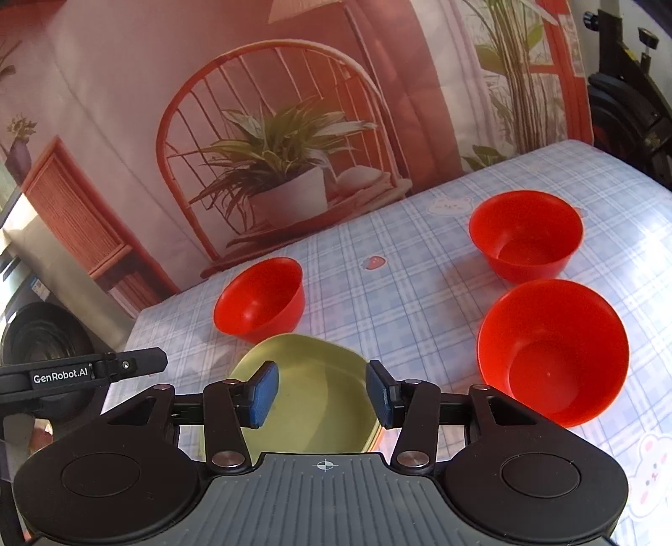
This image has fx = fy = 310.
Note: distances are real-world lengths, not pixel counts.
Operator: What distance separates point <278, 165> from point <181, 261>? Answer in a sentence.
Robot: The distance is about 29.3 cm.
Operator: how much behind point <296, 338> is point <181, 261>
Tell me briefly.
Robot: Around 34.2 cm deeper.
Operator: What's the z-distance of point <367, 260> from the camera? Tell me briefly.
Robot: Approximately 39.4 cm.
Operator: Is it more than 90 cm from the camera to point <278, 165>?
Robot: no
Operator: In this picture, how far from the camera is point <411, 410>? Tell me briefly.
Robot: Depth: 7.7 cm.
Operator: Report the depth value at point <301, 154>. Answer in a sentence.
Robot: Its depth is about 50.5 cm.
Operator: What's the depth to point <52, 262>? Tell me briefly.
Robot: Depth: 96.2 cm.
